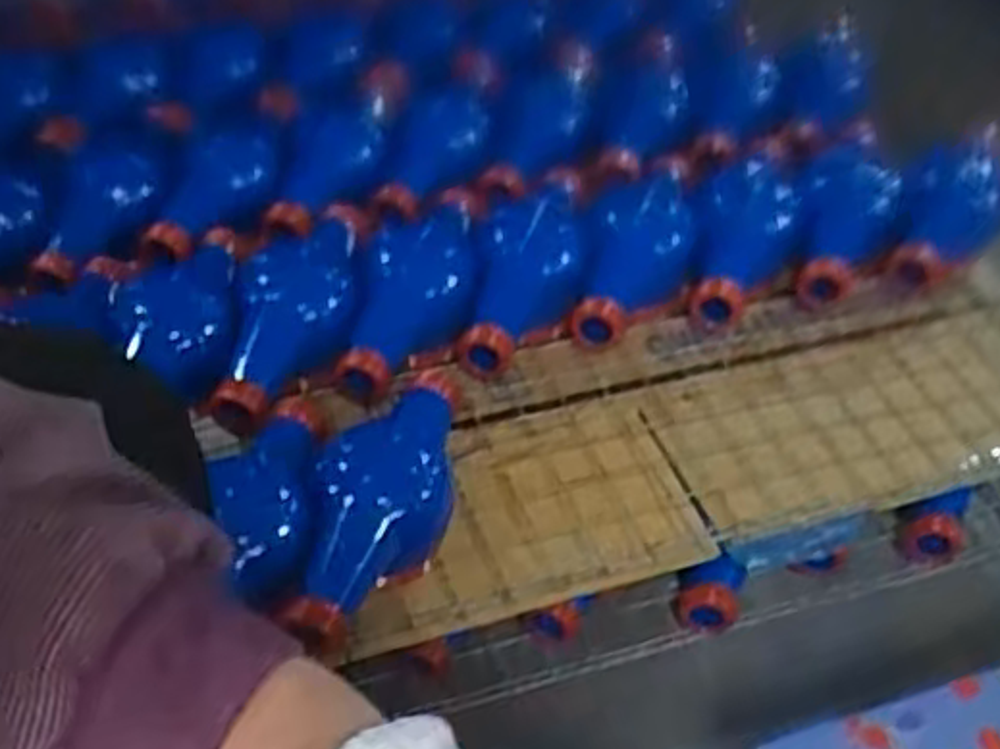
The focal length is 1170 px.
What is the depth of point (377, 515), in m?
0.74
